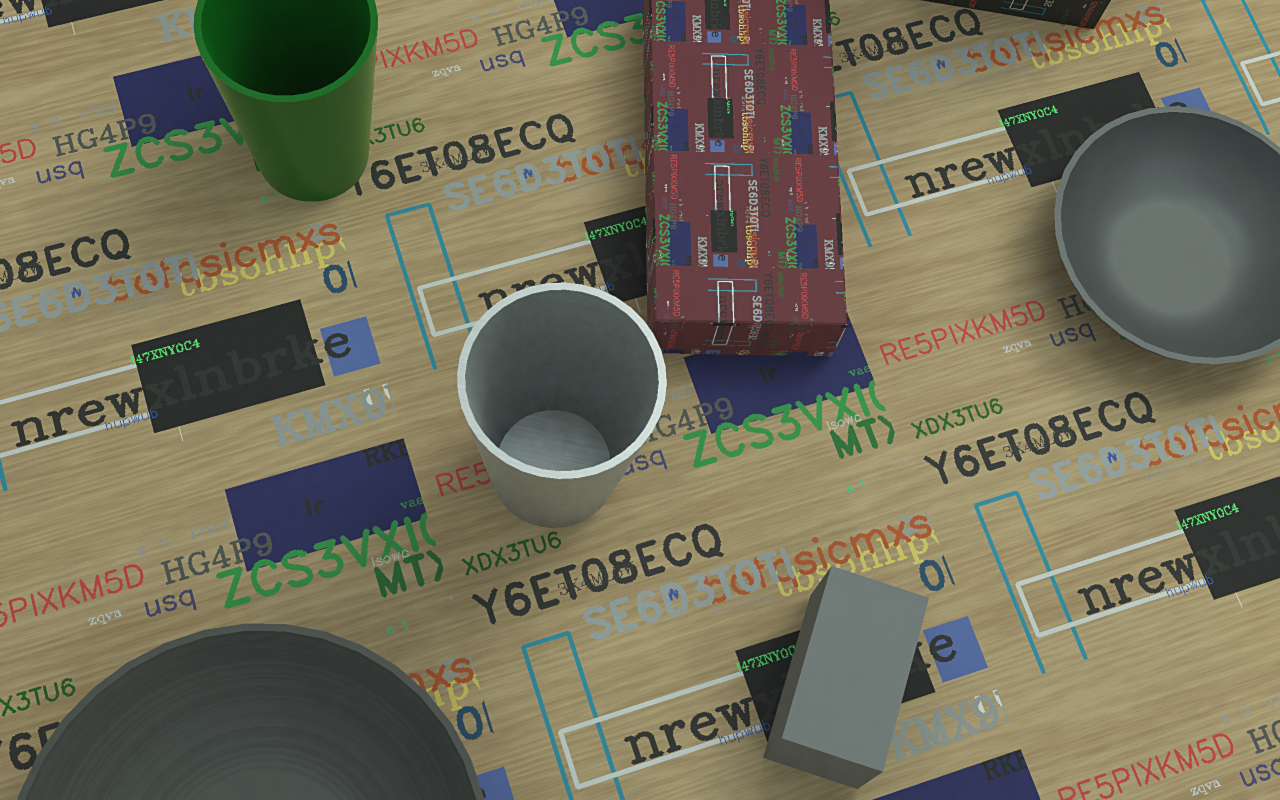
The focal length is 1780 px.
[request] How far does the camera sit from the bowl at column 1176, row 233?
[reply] 85.2 centimetres
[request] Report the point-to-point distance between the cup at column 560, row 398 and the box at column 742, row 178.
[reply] 13.0 centimetres
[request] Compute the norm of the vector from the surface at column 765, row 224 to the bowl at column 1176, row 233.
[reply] 20.8 centimetres
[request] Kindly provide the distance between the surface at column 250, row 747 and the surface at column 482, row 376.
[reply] 18.2 centimetres
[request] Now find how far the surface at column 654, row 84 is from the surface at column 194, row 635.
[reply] 32.0 centimetres
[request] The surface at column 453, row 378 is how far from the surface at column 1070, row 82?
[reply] 34.0 centimetres
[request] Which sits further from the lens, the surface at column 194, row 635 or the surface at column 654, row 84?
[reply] The surface at column 654, row 84
